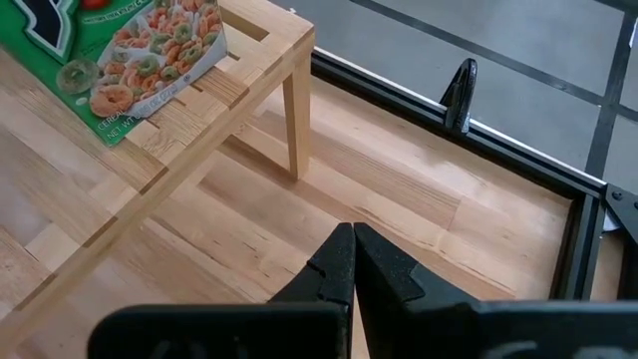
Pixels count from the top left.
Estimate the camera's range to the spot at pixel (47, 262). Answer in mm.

117 millimetres.

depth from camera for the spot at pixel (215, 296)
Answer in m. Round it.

0.27 metres.

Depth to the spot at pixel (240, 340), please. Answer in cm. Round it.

4 centimetres.

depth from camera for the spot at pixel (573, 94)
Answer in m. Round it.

1.54 metres.

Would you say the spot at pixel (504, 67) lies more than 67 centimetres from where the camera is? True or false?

True.

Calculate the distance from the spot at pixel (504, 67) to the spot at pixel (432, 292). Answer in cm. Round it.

186 centimetres.

